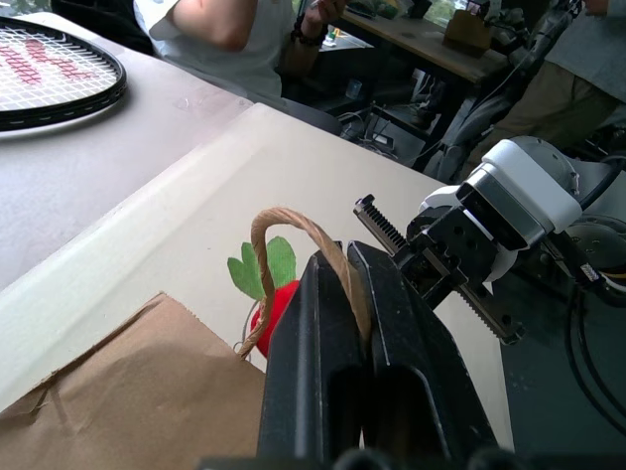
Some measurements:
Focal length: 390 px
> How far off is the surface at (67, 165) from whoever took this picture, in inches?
14.6 in
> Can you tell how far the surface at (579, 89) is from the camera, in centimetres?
112.8 cm
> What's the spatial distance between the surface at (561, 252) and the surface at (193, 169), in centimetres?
35.7 cm
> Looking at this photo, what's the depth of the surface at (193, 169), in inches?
17.1 in
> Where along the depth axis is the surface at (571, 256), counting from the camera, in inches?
8.2 in
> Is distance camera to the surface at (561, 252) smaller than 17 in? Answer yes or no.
yes
